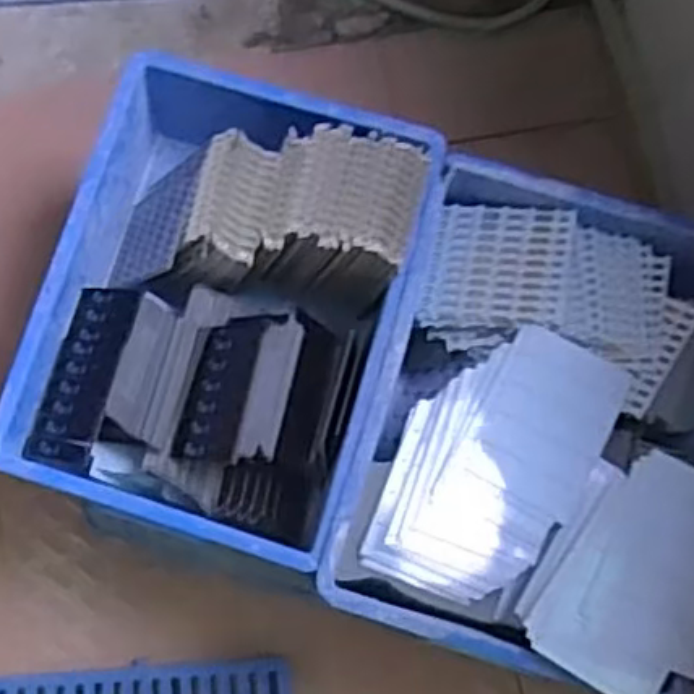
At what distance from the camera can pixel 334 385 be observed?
103.9cm

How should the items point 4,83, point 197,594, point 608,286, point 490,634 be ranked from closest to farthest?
point 490,634 → point 608,286 → point 197,594 → point 4,83

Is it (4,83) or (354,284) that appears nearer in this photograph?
(354,284)

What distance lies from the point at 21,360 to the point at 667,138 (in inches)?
35.39

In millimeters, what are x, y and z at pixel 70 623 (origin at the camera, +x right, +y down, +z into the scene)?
(-342, 344, 1182)

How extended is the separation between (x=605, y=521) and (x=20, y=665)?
71.4 centimetres

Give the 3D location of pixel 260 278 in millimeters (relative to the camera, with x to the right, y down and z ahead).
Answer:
(-96, -75, 1080)

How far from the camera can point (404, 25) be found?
143.8 centimetres

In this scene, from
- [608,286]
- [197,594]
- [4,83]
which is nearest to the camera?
[608,286]

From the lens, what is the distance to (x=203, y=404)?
3.199ft

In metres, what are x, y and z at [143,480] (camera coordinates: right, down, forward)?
(-0.213, 0.141, 1.012)

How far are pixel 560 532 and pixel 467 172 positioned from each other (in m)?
0.377

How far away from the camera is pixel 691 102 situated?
129.7 cm

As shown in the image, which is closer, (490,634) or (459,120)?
(490,634)

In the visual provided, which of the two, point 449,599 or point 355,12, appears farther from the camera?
point 355,12

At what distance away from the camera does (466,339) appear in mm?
1049

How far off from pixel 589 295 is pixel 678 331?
9.3 centimetres

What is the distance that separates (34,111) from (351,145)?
23.25 inches

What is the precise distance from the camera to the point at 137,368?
98.5 centimetres

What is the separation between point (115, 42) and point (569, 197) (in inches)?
28.63

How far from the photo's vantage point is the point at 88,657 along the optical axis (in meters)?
1.180

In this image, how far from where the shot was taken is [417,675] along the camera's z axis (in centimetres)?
124.6

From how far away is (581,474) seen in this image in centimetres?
96.3
